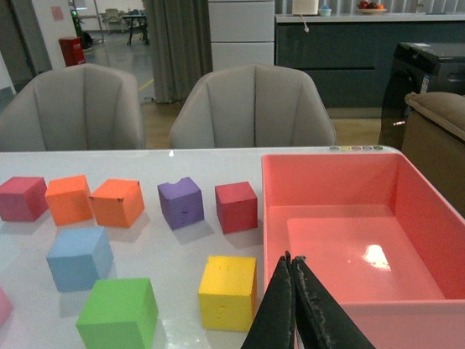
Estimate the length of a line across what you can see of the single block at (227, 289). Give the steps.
True size ≈ 8.6 cm
Opposite edges: (227, 256), (227, 330)
Size in the image = 330 - 256 = 74 px
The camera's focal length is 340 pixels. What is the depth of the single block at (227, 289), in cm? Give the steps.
Distance = focal length × true size / size in the image = 340 × 8.6 / 74 = 39.5 cm
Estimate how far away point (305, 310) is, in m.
0.08
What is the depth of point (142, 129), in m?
1.00
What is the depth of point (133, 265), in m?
0.50
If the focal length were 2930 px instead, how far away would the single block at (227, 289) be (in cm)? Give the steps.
Distance = focal length × true size / size in the image = 2930 × 8.6 / 74 = 340.5 cm
